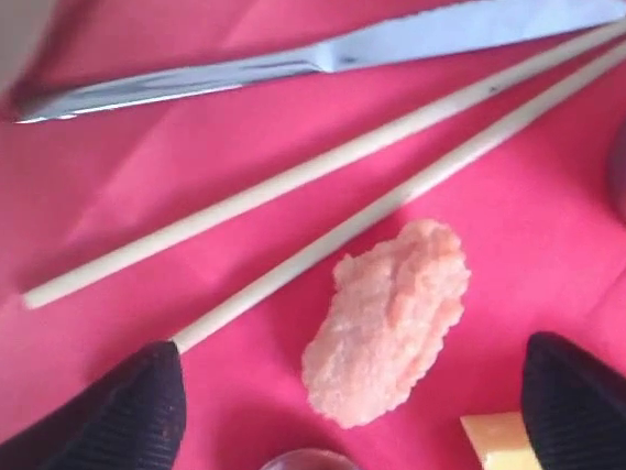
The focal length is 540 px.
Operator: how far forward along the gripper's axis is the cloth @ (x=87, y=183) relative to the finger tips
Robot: 8.6 centimeters
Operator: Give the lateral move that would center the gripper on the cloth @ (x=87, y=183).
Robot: 9.1 centimeters to the left
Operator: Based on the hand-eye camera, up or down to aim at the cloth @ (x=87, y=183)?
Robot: up
